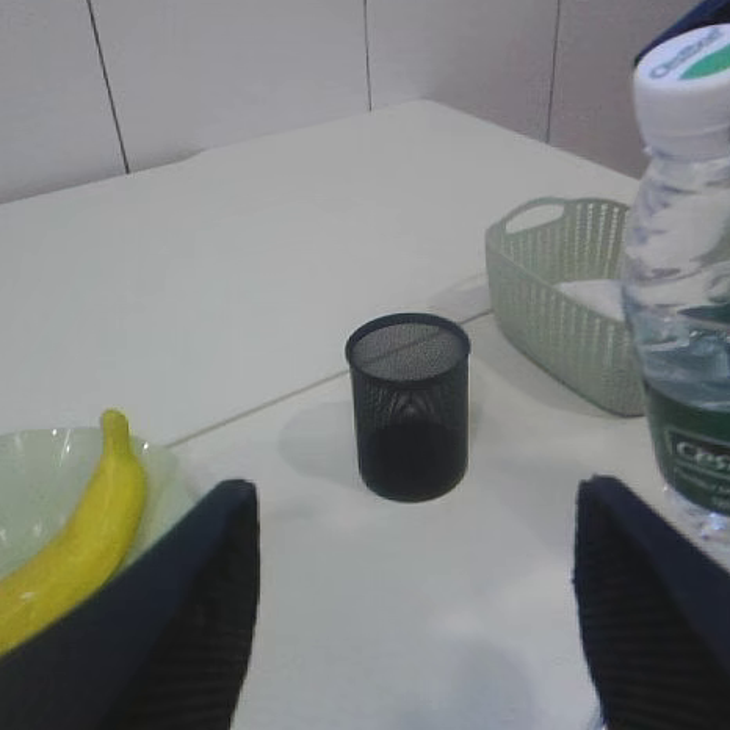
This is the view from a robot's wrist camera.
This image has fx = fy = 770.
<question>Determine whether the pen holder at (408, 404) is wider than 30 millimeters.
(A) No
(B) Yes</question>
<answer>(B) Yes</answer>
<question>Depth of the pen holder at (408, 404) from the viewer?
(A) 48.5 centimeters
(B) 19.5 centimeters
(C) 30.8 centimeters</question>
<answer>(A) 48.5 centimeters</answer>
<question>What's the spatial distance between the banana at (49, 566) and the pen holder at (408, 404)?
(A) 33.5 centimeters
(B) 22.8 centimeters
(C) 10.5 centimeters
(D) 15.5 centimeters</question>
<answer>(B) 22.8 centimeters</answer>
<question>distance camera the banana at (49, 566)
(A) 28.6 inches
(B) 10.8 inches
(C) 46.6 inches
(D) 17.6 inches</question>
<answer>(D) 17.6 inches</answer>
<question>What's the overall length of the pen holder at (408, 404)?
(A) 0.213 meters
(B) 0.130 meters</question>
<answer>(B) 0.130 meters</answer>
